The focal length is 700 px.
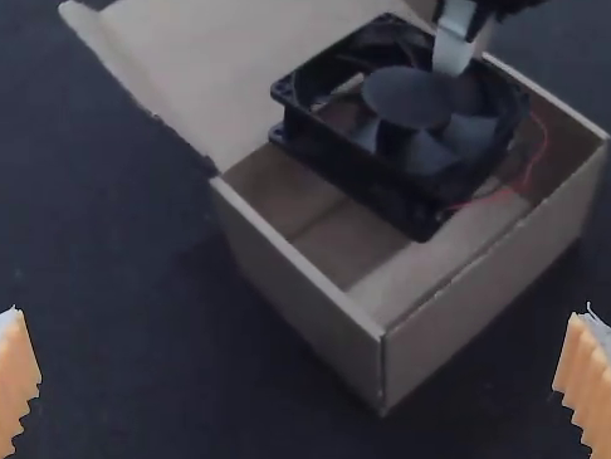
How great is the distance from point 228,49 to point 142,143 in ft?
0.480

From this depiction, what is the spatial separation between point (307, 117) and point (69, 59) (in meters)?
0.350

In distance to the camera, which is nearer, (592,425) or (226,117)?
(592,425)

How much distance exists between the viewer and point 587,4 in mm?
558

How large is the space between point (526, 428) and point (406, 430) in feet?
0.214

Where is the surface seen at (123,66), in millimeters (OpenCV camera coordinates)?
(-85, -76, 309)

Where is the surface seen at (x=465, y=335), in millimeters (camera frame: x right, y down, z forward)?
(87, 57, 364)

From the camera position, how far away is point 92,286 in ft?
1.395

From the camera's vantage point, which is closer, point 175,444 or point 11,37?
point 175,444

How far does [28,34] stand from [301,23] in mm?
361

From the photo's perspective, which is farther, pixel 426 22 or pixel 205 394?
pixel 426 22

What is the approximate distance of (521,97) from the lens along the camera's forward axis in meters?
0.315

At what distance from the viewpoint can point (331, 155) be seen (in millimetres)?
330

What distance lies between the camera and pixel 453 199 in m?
0.303

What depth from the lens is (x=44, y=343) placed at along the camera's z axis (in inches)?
15.82

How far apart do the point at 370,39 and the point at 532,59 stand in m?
0.230

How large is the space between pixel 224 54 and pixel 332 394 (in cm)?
19.7

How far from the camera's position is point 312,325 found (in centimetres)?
35.7

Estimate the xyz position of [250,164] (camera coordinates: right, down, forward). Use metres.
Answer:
(-0.029, -0.034, 0.364)

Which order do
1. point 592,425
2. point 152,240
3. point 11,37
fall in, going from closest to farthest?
point 592,425, point 152,240, point 11,37

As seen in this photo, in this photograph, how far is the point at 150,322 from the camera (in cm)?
40.5

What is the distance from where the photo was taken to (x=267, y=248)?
0.340 m

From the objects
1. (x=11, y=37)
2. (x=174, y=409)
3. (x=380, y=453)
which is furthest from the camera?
(x=11, y=37)
